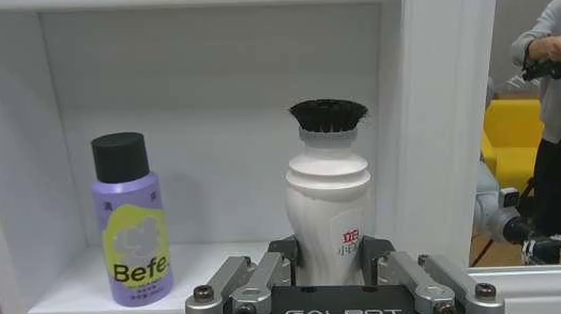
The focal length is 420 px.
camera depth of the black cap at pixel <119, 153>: 11 in
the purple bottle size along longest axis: 5 in
